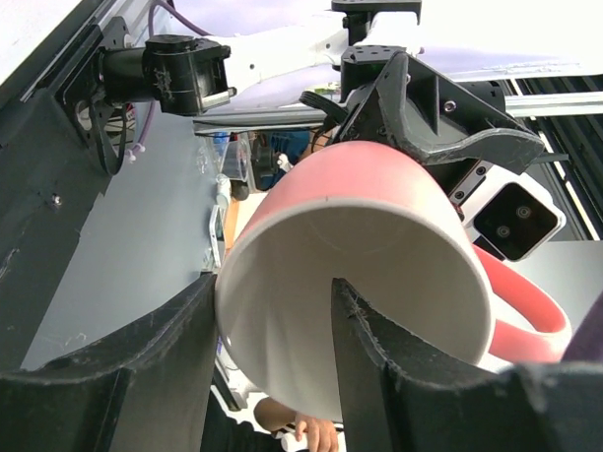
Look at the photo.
Which one is less deep in the scene, the point at (x=386, y=424) or the point at (x=589, y=133)?

The point at (x=386, y=424).

What depth does the camera see the point at (x=354, y=228) at? Roughly is fine.

7 in.

From where the camera is, is the point at (x=48, y=62) the more distant one compared to the point at (x=482, y=196)? Reply YES or NO.

YES.

What distance is there between the point at (x=589, y=133) and the point at (x=206, y=351)? Roughly is fine.

145 in.

How far is the point at (x=482, y=196) to the point at (x=196, y=51)? Roughly is fine.

13 in.

